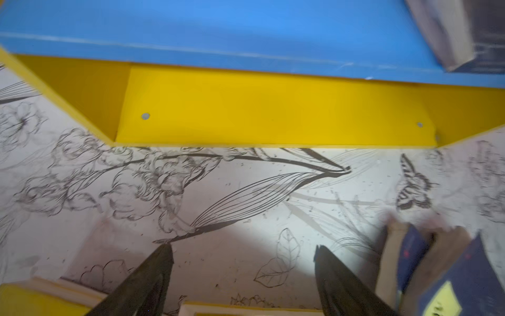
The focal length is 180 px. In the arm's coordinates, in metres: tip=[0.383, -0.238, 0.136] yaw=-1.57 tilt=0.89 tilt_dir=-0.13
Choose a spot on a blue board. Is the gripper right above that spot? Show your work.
Blue board: at (358, 38)
Where the gripper would land: (224, 247)
Gap right in the image ≈ 0.088 m
Gap up in the image ≈ 0.140 m
Image right, in the arm's axes = (cos(yaw), sin(yaw)) = (cos(-1.57), sin(-1.57)) = (0.001, -1.000)
Image up, in the arm's axes = (-sin(yaw), cos(yaw)) = (1.000, 0.001)
Move = gap right · image right + gap up · image up = 0.088 · (0.001, -1.000) + 0.140 · (1.000, 0.001) = (0.140, -0.088) m
Goal = tip + move = (0.383, -0.238) + (0.140, -0.088) = (0.523, -0.326) m
Distance to move = √(0.140² + (-0.088)²) = 0.165 m
Lined up (within 0.02 m)? 0.165 ≥ 0.02, so no
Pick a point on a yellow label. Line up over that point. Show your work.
Yellow label: at (444, 305)
Where the gripper would land: (224, 247)
Gap right in the image ≈ 0.218 m
Gap up in the image ≈ -0.050 m
Image right, in the arm's axes = (cos(yaw), sin(yaw)) = (cos(-1.57), sin(-1.57)) = (0.001, -1.000)
Image up, in the arm's axes = (-sin(yaw), cos(yaw)) = (1.000, 0.001)
Move = gap right · image right + gap up · image up = 0.218 · (0.001, -1.000) + (-0.050) · (1.000, 0.001) = (-0.050, -0.218) m
Goal = tip + move = (0.383, -0.238) + (-0.050, -0.218) = (0.333, -0.456) m
Distance to move = √((-0.050)² + (-0.218)²) = 0.224 m
Lined up to begin with (within 0.02 m)? 0.224 ≥ 0.02, so no
